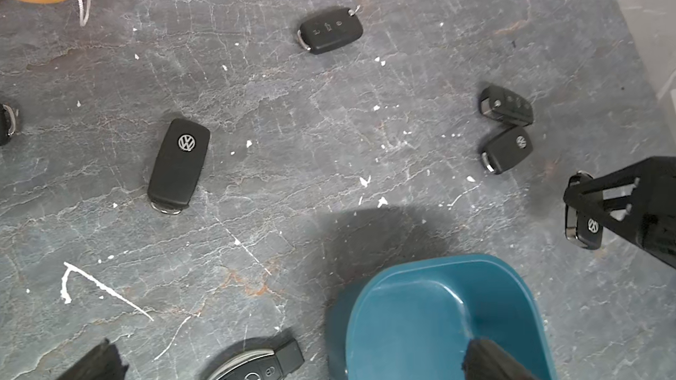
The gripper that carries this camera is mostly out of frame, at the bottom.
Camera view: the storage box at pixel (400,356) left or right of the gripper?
Right, judging by the image.
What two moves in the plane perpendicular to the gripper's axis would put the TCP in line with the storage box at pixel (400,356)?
The sideways and vertical offset from the gripper's axis to the storage box at pixel (400,356) is 89 millimeters right and 175 millimeters down.
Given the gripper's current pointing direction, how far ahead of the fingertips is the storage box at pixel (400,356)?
The storage box at pixel (400,356) is 132 millimeters ahead.
